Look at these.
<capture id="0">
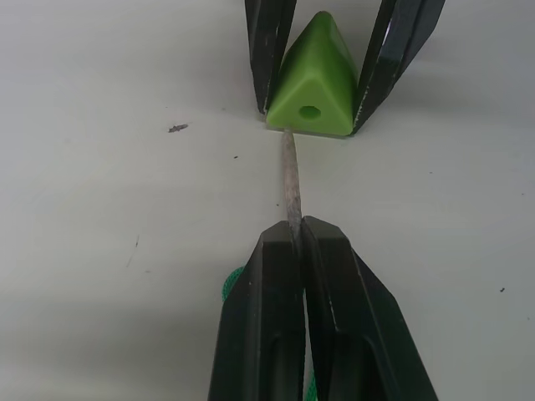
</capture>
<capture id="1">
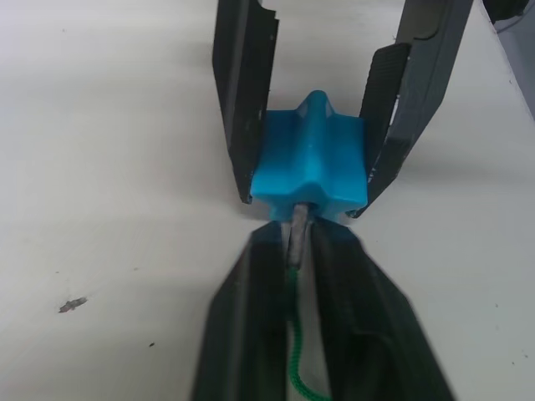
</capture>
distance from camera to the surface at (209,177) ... 11.0 cm
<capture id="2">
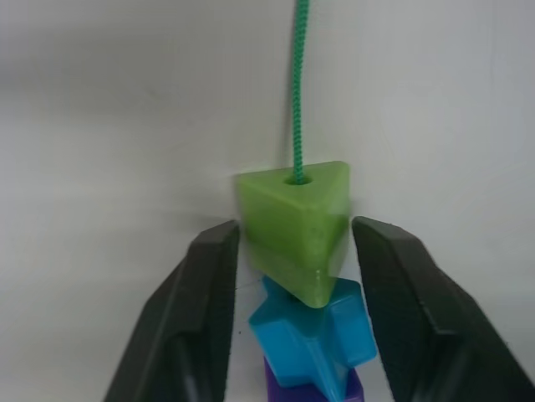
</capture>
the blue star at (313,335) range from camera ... 9.0 cm
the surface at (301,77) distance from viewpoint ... 8.9 cm
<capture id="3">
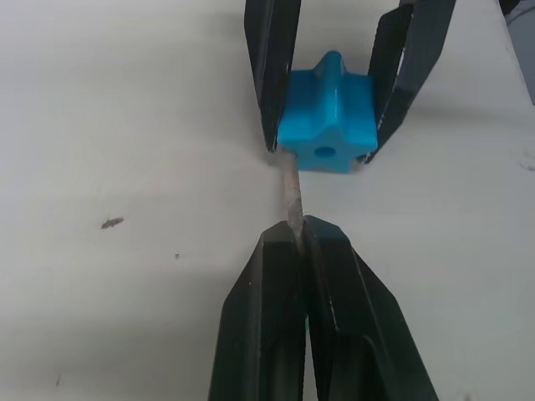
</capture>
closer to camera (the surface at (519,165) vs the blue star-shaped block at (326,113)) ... the blue star-shaped block at (326,113)
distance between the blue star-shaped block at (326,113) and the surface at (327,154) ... 1.6 cm
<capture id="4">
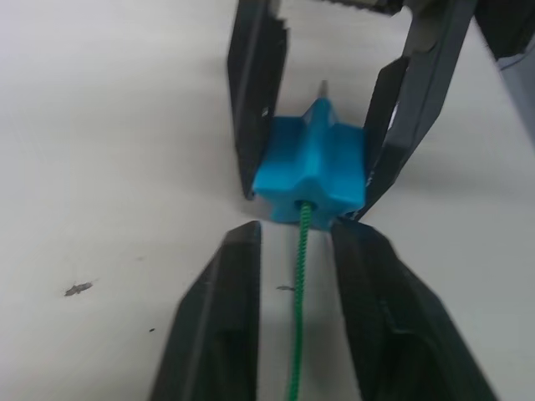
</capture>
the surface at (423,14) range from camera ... 8.8 cm
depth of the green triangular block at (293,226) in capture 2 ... 8.3 cm
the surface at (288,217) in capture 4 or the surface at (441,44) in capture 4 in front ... the surface at (441,44) in capture 4
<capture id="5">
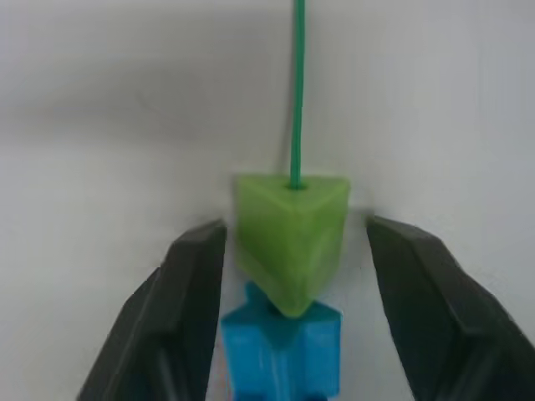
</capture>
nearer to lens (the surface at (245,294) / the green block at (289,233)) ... the green block at (289,233)
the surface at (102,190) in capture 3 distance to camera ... 11.4 cm
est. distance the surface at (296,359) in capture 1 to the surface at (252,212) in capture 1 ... 4.4 cm
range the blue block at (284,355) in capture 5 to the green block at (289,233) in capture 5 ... 3.2 cm
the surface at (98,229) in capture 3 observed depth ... 10.8 cm
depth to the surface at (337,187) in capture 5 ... 8.8 cm
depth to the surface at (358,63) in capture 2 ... 8.7 cm
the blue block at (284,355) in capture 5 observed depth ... 8.3 cm
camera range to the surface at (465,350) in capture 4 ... 5.7 cm
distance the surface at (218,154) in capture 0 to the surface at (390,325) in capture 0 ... 7.8 cm
